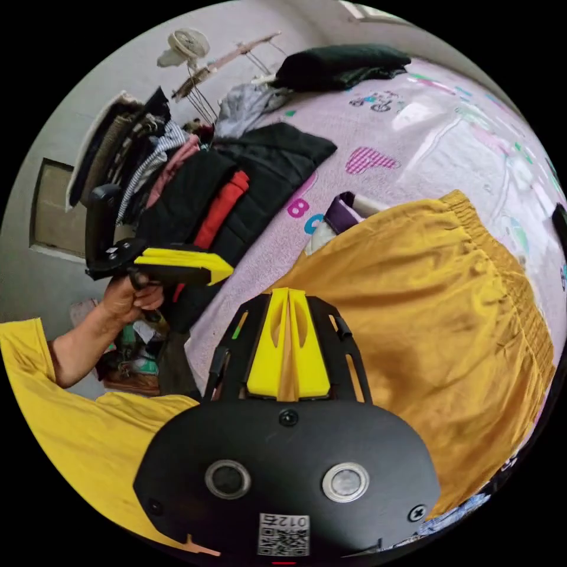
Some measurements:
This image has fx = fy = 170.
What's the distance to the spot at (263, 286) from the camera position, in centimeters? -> 27.6 centimeters
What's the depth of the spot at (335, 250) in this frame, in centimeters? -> 17.5 centimeters
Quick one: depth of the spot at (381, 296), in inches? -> 5.8 inches
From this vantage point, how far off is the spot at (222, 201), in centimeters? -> 27.4 centimeters
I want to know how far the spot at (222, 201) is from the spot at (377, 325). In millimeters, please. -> 315 millimeters
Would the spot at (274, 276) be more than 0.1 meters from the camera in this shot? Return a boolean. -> true
